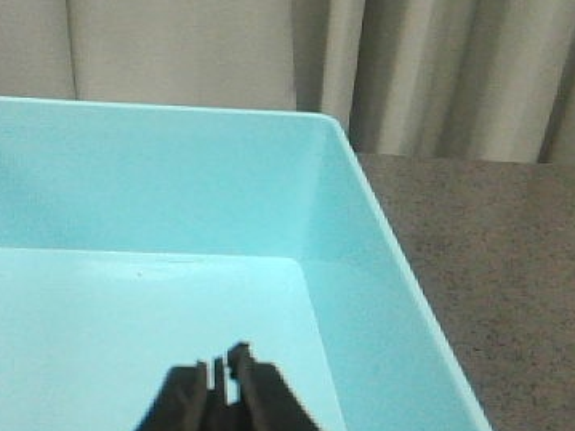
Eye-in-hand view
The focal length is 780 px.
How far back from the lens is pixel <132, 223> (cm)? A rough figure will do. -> 49
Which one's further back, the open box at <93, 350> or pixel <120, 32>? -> pixel <120, 32>
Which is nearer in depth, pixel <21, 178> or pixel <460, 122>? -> pixel <21, 178>
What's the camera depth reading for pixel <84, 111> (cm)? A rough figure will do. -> 45
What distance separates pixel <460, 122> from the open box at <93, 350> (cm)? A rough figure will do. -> 44
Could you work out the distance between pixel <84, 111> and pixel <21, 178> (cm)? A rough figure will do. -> 6
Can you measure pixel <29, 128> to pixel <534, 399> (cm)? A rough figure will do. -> 32
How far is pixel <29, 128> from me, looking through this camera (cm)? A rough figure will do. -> 46
